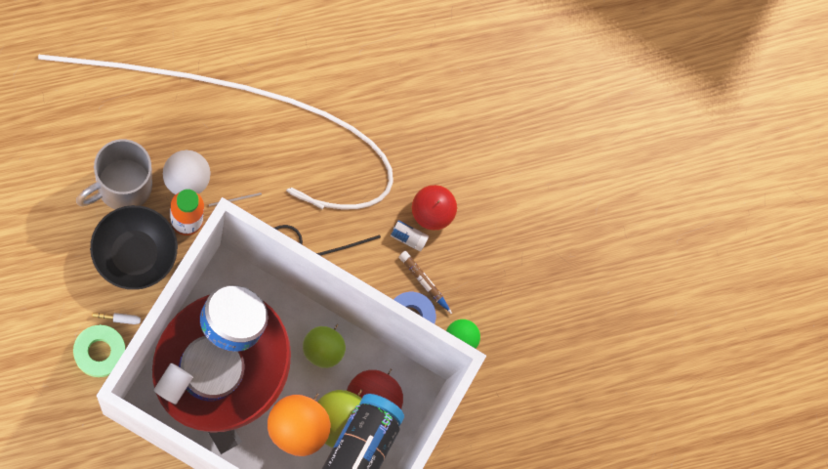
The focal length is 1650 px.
At what distance from the camera does the jar near (366, 435) appear? Roughly is fine. -> 7 feet.
Give an estimate of the distance between the jar near (366, 435) and the marker near (424, 279). Roughly is fine. -> 1 foot.
How far does the camera sit from the cylinder near (173, 383)? Roughly is fine. -> 7 feet.
Estimate depth: the plug near (119, 318). Roughly is fine. -> 8 feet.
Estimate the distance from the camera to the marker near (424, 279). Roughly is fine. -> 8 feet.
Would the spot at pixel (242, 396) be more than 10 feet from the camera in this shot? Return a boolean. -> False
I'd like the distance from the camera to the spot at pixel (270, 274). Roughly is fine. -> 8 feet.
